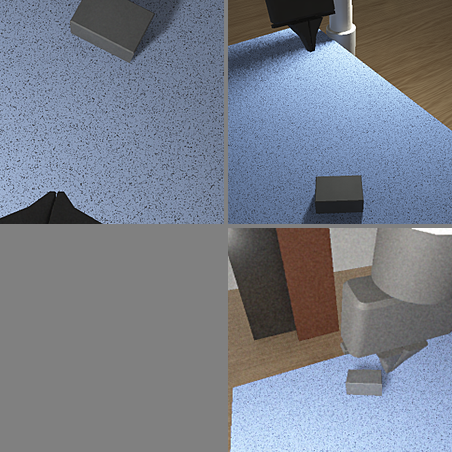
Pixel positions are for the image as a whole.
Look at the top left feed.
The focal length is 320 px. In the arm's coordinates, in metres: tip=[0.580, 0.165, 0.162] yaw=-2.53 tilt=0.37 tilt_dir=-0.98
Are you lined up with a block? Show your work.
Block: pixel (112, 25)
Spot straight below the gripper: (70, 180)
Offset right in the picture ≈ 0.044 m
Offset up in the picture ≈ 0.166 m
Picture right, in the arm's axes = (cos(yaw), sin(yaw)) = (cos(-2.53), sin(-2.53)) = (-0.819, -0.574)
Picture up, in the arm's axes = (-sin(yaw), cos(yaw)) = (0.574, -0.819)
Move = offset right × picture right + offset up × picture up = 0.044 × (-0.819, -0.574) + 0.166 × (0.574, -0.819) = (0.059, -0.161) m
Target = tip + move = (0.580, 0.165) + (0.059, -0.161) = (0.639, 0.004) m
Length of the move = √(0.059² + (-0.161)²) = 0.171 m
Lined up (within 0.02 m)? 0.171 ≥ 0.02, so no
